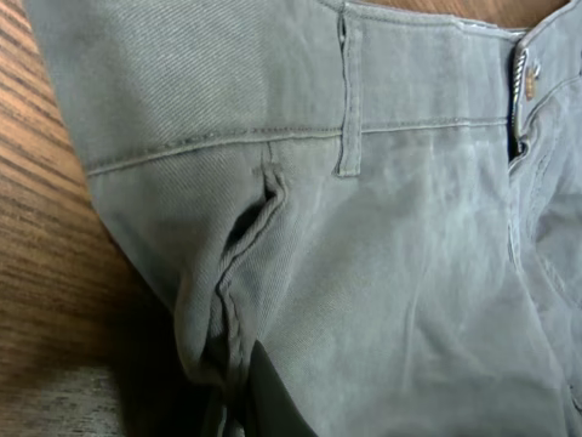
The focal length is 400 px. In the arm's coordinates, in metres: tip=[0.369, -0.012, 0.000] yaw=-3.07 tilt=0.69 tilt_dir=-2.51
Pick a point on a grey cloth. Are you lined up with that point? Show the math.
Grey cloth: pixel (352, 155)
Going straight down, the gripper lands at: (203, 339)
Offset right in the picture ~ 0.057 m
Offset up in the picture ~ 0.051 m
Picture right, in the arm's axes = (cos(yaw), sin(yaw)) = (cos(-3.07), sin(-3.07)) = (-0.997, -0.072)
Picture up, in the arm's axes = (-sin(yaw), cos(yaw)) = (0.072, -0.997)
Move = offset right * picture right + offset up * picture up = 0.057 * (-0.997, -0.072) + 0.051 * (0.072, -0.997) = (-0.053, -0.055) m
Target = tip + move = (0.369, -0.012) + (-0.053, -0.055) = (0.316, -0.067) m
Distance to move = sqrt((-0.053)**2 + (-0.055)**2) = 0.076 m
Lined up (within 0.02 m)? 0.076 >= 0.02, so no
